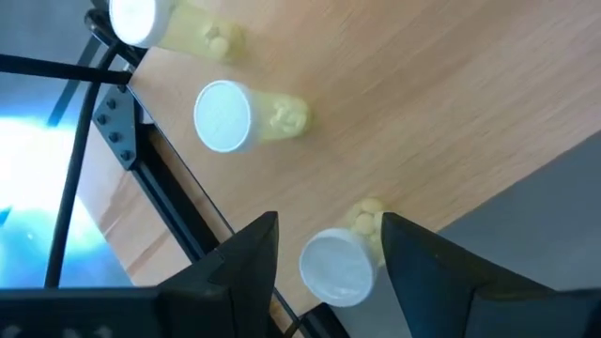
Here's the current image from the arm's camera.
**Which direction along the image's vertical axis must the gripper shift to point at the upright yellowish bottle at (339, 268)?**
down

**From the camera, how far is the upright yellowish bottle at (339, 268)?**
around 0.103 m

**Lateral offset, tool tip to the upright yellowish bottle at (339, 268)?**
right 0.002 m

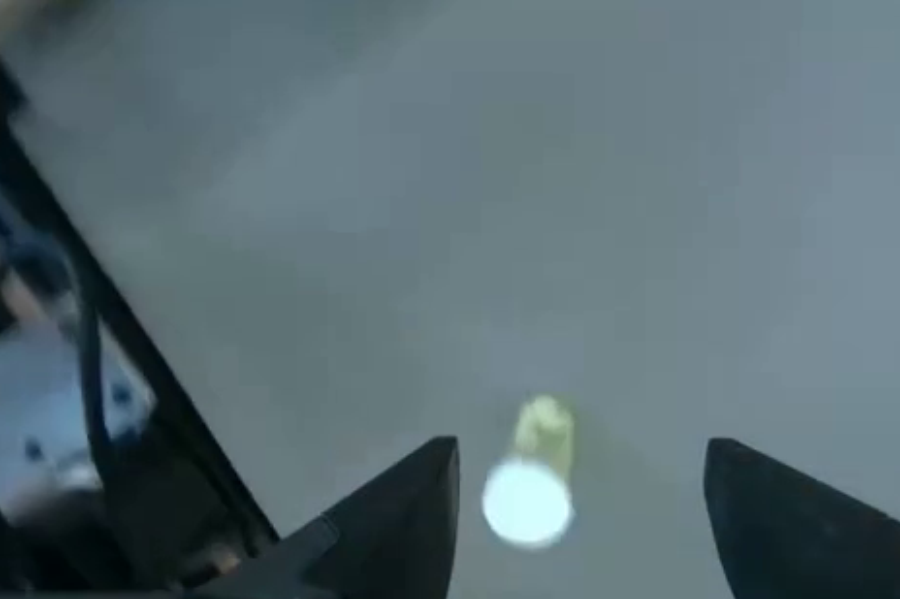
**Which direction along the image's vertical axis must the gripper shift to point at the small yellowish white-capped medicine bottle at (532, 477)?**
down

**From the camera, how far is the small yellowish white-capped medicine bottle at (532, 477)?**
around 0.184 m

**Lateral offset, tool tip to the small yellowish white-capped medicine bottle at (532, 477)?**
left 0.009 m

